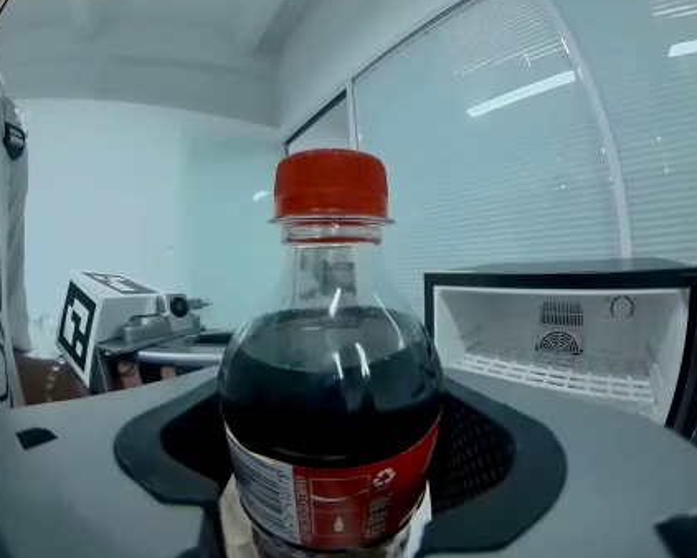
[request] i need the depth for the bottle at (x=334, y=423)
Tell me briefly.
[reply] The camera is 0.068m from the bottle at (x=334, y=423).
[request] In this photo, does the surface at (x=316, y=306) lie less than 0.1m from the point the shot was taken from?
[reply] yep
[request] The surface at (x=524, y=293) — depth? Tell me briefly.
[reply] Its depth is about 0.320m.
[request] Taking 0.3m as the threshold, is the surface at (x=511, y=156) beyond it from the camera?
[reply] yep
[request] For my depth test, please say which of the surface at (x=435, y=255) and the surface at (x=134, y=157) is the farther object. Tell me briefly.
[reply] The surface at (x=134, y=157), by depth.
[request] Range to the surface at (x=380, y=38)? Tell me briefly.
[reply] Around 0.982m.
